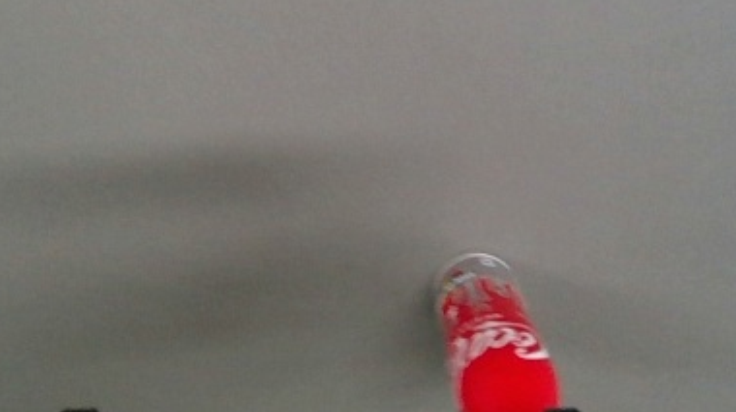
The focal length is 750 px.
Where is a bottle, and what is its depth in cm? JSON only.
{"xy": [502, 374], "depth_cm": 33.2}
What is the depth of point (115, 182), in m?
0.432
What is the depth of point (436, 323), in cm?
46.9
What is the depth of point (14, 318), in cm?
45.9
